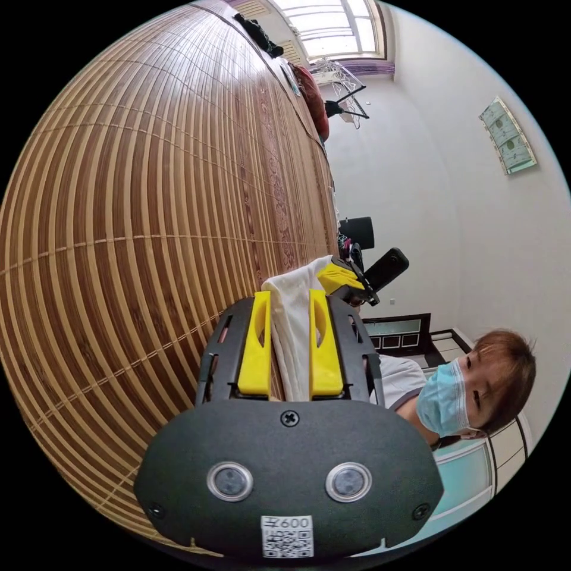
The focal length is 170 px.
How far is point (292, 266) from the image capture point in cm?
40.2

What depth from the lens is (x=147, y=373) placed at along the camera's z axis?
9.2 centimetres
